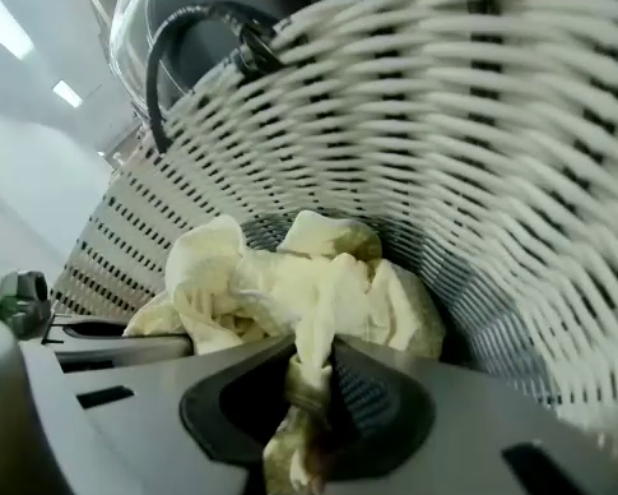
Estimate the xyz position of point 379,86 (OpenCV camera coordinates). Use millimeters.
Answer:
(31, -73, 68)

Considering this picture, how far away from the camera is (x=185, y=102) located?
0.109m

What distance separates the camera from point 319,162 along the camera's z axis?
125mm

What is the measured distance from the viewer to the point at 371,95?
0.073m

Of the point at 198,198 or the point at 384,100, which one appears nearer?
the point at 384,100

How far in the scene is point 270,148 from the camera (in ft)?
0.423

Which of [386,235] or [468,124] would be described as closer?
[468,124]

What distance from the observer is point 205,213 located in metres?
0.203

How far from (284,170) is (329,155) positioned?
0.136ft

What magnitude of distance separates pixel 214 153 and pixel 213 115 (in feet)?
0.120

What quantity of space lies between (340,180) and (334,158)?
18mm

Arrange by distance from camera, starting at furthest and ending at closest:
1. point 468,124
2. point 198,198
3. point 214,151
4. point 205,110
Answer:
point 198,198, point 214,151, point 205,110, point 468,124

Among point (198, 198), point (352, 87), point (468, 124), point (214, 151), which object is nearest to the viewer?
point (468, 124)

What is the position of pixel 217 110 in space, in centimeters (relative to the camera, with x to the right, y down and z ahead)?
(-6.6, -9.7, 11.1)

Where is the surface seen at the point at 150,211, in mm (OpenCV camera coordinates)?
(-179, -40, 180)

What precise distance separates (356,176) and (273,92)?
7.3cm

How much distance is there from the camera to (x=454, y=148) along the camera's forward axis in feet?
0.215

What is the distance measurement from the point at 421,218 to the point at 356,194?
4.9 cm

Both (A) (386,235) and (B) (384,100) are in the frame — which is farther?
(A) (386,235)

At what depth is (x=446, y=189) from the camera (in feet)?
0.274

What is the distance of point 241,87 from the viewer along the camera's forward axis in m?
0.093

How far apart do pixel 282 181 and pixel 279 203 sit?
0.028 metres

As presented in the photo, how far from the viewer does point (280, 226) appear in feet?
0.683
